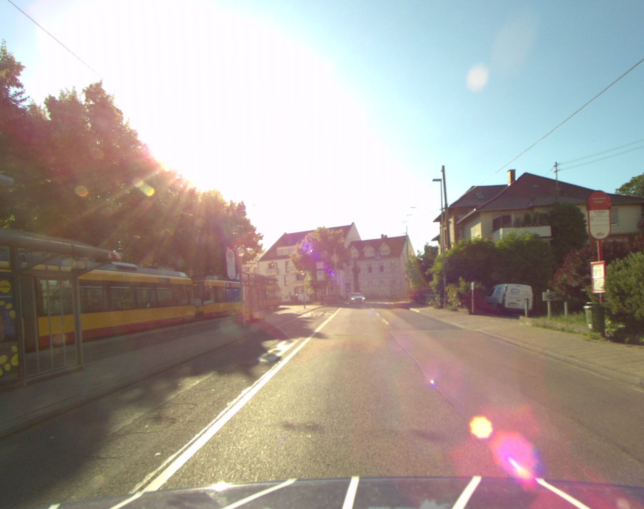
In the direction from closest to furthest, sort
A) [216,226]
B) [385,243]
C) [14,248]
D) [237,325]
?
[14,248], [237,325], [216,226], [385,243]

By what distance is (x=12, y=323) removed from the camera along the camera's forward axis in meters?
6.55

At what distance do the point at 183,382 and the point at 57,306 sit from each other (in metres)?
2.83

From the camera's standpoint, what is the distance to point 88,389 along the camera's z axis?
6.80 meters

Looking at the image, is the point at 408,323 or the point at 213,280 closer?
the point at 408,323

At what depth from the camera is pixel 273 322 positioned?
20171 mm

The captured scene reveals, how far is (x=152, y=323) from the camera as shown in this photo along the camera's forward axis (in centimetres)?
1865

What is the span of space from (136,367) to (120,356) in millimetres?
3173

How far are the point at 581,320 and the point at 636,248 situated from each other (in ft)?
9.28

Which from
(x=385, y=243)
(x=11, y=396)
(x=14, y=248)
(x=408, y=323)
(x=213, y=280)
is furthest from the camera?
(x=385, y=243)

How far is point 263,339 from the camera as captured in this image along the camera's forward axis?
44.5ft

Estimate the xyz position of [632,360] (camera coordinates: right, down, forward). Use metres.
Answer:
(6.15, 2.07, 6.33)

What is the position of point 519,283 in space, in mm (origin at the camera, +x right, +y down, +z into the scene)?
(12763, 1872, 21921)

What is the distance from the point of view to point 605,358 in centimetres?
669

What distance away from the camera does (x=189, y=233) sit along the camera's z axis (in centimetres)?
3024

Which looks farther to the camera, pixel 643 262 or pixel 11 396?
pixel 643 262

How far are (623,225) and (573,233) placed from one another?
6.74 metres

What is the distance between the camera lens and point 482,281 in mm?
22879

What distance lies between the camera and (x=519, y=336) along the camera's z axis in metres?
10.4

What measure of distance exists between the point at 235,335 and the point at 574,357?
11738mm

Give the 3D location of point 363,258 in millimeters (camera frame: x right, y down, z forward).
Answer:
(8985, 955, 75179)

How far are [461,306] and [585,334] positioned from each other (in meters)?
11.6

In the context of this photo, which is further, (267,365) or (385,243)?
(385,243)
